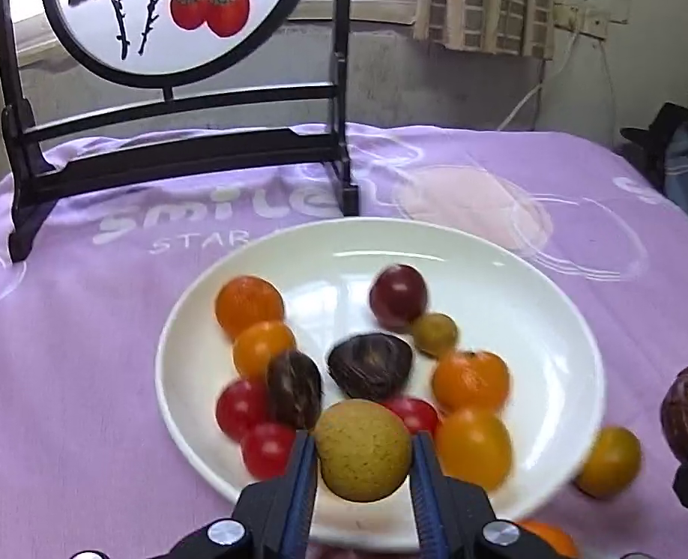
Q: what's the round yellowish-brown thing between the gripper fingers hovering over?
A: It's being held over the white plate with the other fruit.
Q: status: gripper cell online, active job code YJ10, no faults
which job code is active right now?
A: The active job code is YJ10.
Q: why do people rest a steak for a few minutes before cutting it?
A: Resting lets the juices settle back into the meat so less runs out when it's cut.
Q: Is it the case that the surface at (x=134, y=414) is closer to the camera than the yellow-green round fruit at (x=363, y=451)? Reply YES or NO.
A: NO
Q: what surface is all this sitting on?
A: Everything is on a purple cloth with pale printed lettering and shapes.
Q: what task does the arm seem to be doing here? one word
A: Sorting
